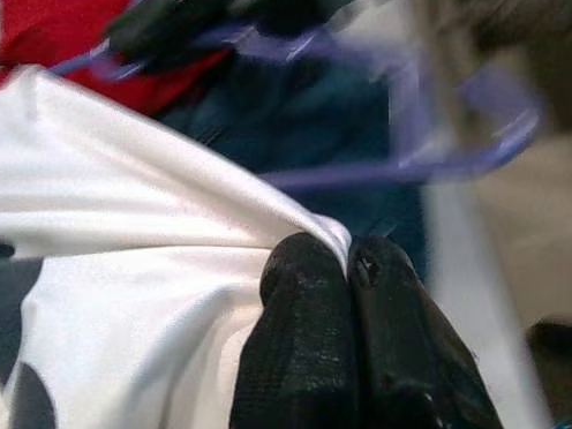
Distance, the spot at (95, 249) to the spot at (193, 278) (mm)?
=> ~35 mm
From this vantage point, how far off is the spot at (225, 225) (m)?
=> ~0.12 m
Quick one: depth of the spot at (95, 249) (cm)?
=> ~13 cm
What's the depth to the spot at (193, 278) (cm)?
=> ~11 cm
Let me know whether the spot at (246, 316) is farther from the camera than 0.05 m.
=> yes
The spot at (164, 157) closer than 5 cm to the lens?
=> no
